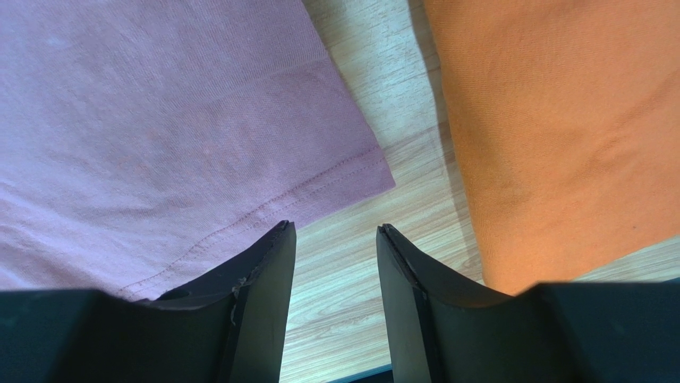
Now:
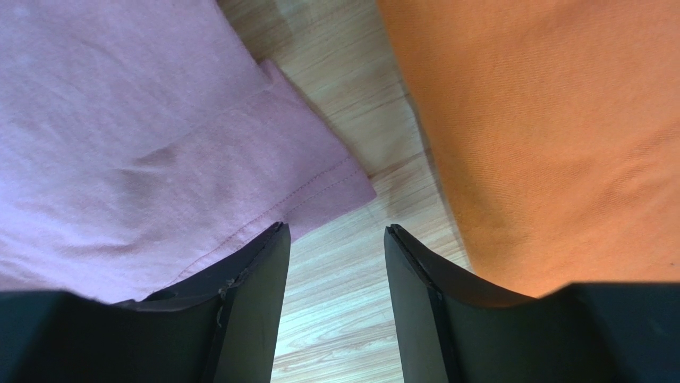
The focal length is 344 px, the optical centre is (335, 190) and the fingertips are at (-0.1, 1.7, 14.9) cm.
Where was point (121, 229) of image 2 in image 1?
[150, 189]
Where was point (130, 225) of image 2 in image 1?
[159, 187]
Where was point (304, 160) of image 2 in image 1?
[336, 145]
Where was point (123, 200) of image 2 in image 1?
[159, 159]
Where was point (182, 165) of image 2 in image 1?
[223, 138]
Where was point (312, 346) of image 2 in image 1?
[312, 322]
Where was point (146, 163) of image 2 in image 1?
[189, 127]
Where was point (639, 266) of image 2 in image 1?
[611, 227]
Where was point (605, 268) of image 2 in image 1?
[586, 228]
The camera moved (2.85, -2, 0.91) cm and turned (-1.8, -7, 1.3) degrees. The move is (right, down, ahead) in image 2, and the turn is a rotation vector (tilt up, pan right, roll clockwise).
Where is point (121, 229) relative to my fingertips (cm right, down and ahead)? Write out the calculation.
Same point in image 1: (150, 189)
Lens distortion: small
Corrected for the turn = (150, 189) rotated by (1.8, 7, -1.3) degrees = (201, 182)
Parallax in x = 201 - 121 = 80 px
Pixels from centre = 201 - 335 = -134 px
Depth = (focal length * move right - pixels from centre * move ahead) / parallax = (344 * 2.85 - (-134) * 0.91) / 80 = (980.4 - (-121.94)) / 80 = 1102.34 / 80 = 13.8 cm
Right of the camera = (x - centre x) * depth / focal length = (121 - 335) * 13.8 / 344 = -8.6 cm
Down from the camera = (y - centre y) * depth / focal length = (229 - 190) * 13.8 / 344 = 1.6 cm
Offset = (right, down, depth) - fingertips = (-8.6, 1.6, 13.8) - (-0.1, 1.7, 14.9) = (-8.5, -0.1, -1.1) cm
Would closing now pinch that exact spot? no
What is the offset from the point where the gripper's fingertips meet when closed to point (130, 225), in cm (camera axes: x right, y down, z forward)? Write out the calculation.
Same point in image 1: (159, 187)
Lens distortion: small
Corrected for the turn = (159, 187) rotated by (1.8, 7, -1.3) degrees = (209, 180)
Parallax in x = 209 - 130 = 79 px
Pixels from centre = 209 - 335 = -126 px
Depth = (focal length * move right - pixels from centre * move ahead) / parallax = (344 * 2.85 - (-126) * 0.91) / 79 = (980.4 - (-114.66)) / 79 = 1095.06 / 79 = 13.9 cm
Right of the camera = (x - centre x) * depth / focal length = (130 - 335) * 13.9 / 344 = -8.3 cm
Down from the camera = (y - centre y) * depth / focal length = (225 - 190) * 13.9 / 344 = 1.4 cm
Offset = (right, down, depth) - fingertips = (-8.3, 1.4, 13.9) - (-0.1, 1.7, 14.9) = (-8.2, -0.3, -1.0) cm
Would closing now pinch that exact spot? no
